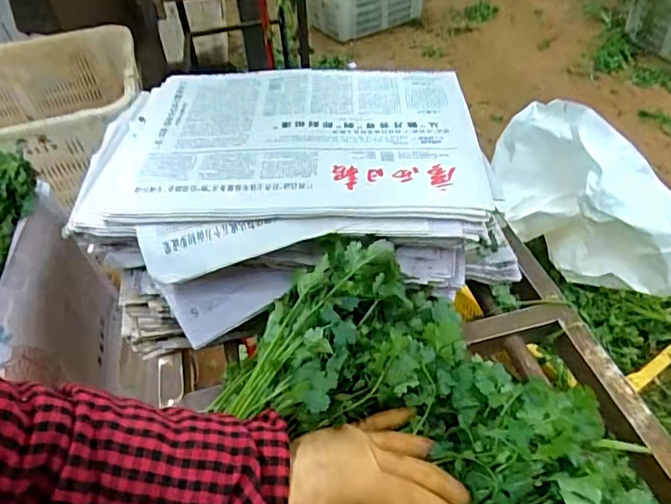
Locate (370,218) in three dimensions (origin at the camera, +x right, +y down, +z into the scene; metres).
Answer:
(0.035, -0.033, 0.497)

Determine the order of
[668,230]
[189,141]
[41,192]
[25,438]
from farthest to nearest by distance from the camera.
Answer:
[668,230], [41,192], [189,141], [25,438]

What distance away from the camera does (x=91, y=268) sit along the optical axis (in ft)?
2.46

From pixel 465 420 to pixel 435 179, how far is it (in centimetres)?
24.7

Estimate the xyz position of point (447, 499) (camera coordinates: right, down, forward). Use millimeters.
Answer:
(79, 175, 353)

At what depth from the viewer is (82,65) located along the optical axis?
4.047 ft

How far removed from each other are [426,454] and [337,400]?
0.256ft

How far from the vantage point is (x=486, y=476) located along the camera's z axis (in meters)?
0.37

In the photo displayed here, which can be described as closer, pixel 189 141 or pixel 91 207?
pixel 91 207

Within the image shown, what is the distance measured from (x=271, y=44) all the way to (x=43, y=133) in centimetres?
61.5

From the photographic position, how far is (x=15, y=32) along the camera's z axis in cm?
148.6

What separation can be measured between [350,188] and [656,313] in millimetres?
970

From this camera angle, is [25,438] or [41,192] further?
[41,192]

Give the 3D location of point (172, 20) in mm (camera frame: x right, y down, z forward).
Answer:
(-568, -808, 1755)

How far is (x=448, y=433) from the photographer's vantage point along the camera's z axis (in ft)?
1.28

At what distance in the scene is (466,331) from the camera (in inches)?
21.03

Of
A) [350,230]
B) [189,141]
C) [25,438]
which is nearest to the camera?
[25,438]

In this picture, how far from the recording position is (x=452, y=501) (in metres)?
0.35

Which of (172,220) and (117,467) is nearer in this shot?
(117,467)

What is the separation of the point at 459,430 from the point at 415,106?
0.39 m

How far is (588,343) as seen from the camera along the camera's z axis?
1.700 feet

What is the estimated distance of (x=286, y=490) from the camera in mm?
342

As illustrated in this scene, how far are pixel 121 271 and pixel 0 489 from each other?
0.28 metres
